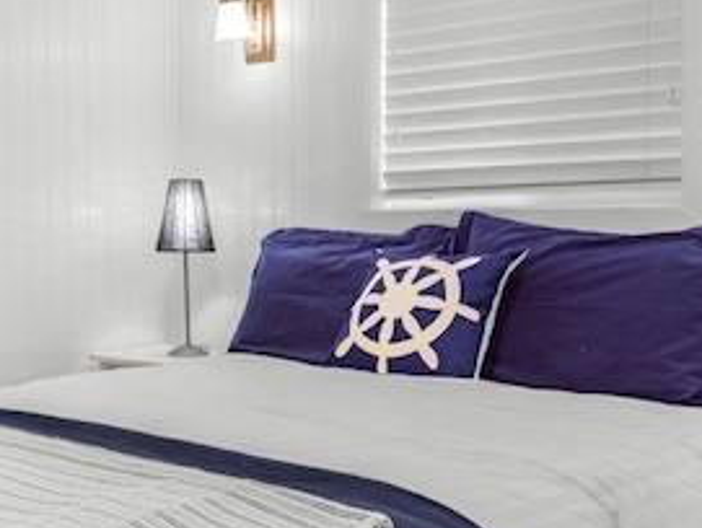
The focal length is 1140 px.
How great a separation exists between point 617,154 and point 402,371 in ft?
2.83

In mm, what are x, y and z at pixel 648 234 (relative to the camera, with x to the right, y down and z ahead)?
(674, -69, 2783)

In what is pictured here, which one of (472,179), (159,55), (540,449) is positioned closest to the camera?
(540,449)

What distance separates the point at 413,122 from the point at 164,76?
41.1 inches

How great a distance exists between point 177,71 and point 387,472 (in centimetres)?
256

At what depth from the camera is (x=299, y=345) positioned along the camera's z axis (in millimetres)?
2921

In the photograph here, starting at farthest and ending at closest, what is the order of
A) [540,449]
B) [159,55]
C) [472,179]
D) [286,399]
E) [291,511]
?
[159,55], [472,179], [286,399], [540,449], [291,511]

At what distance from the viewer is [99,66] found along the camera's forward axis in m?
3.79

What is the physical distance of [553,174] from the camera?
10.4 feet

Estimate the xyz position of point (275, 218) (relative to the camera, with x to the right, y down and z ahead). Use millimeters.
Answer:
(-250, -149, 3757)

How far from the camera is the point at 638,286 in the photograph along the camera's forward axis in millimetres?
2544

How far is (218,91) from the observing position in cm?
391

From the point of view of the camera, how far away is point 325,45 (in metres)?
3.63

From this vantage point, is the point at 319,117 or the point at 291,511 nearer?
the point at 291,511

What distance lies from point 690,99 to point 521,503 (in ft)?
5.00

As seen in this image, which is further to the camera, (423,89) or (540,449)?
(423,89)

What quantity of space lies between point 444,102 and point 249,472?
6.09 feet

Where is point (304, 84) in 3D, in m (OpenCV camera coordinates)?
(-0.15, -0.58, 3.69)

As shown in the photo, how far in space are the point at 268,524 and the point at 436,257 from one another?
1475mm

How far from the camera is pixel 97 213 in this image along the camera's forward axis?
3775mm

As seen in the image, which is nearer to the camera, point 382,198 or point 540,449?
point 540,449

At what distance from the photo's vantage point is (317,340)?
289 centimetres

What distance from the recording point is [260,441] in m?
1.98
